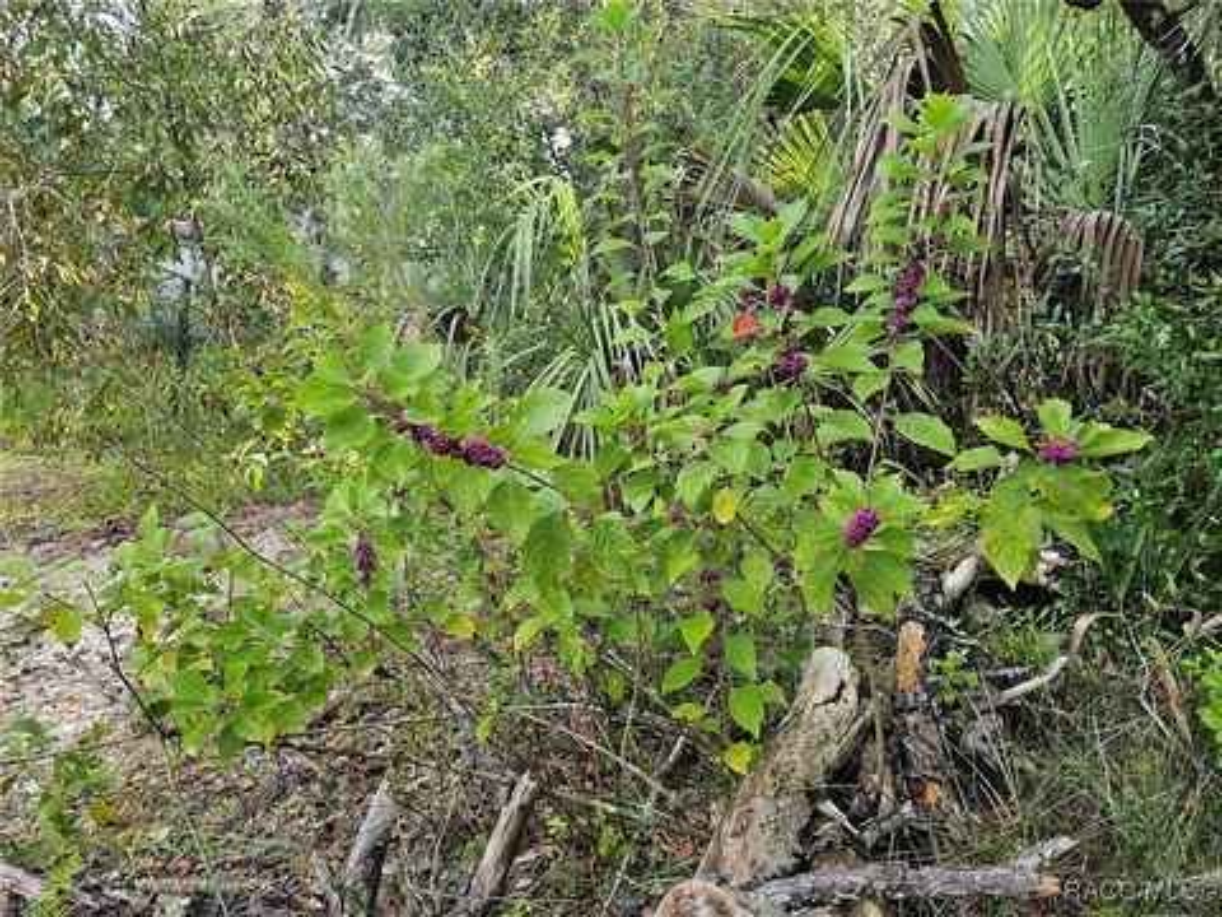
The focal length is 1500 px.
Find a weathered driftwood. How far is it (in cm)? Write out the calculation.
Location: (917, 701)
Endpoints: (917, 569), (927, 813)
Apparent size = √((927 − 917)² + (813 − 569)²) = 244 px
Physical size ≈ 40.7 cm
Distance from the camera = focal length × physical size ÷ apparent size = 1500 × 40.7 ÷ 244 = 250.2 cm
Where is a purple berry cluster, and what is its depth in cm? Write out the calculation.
Location: (451, 447)
Endpoints: (390, 424), (505, 462)
Apparent size = √((505 − 390)² + (462 − 424)²) = 121 px
Physical size ≈ 15.8 cm
Distance from the camera = focal length × physical size ÷ apparent size = 1500 × 15.8 ÷ 121 = 195.9 cm
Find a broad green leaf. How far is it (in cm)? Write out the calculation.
Location: (1011, 531)
Endpoints: (1009, 480), (1011, 587)
Apparent size = √((1011 − 1009)² + (587 − 480)²) = 107 px
Physical size ≈ 14.1 cm
Distance from the camera = focal length × physical size ÷ apparent size = 1500 × 14.1 ÷ 107 = 197.7 cm
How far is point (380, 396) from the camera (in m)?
1.968
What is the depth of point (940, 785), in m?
2.432
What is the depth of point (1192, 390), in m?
2.864
